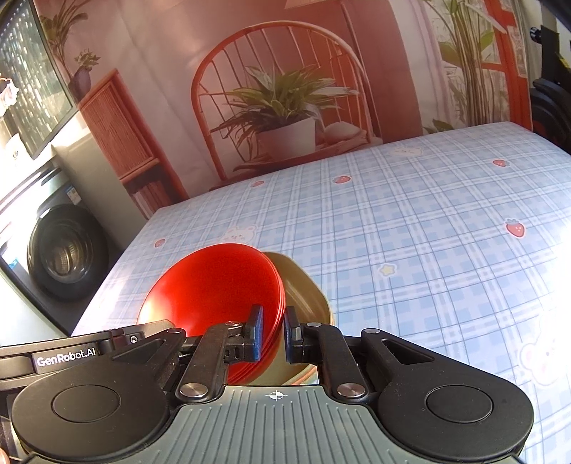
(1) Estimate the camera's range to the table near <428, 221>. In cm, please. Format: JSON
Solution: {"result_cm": 27.1}
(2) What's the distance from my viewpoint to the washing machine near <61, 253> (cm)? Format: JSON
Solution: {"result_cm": 105.9}
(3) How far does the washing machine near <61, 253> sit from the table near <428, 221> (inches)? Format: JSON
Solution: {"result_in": 59.1}
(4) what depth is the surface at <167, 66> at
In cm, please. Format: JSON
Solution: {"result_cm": 49.2}
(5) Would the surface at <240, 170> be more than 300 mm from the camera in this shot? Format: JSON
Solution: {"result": true}
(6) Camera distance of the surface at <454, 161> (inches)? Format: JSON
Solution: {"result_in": 13.2}
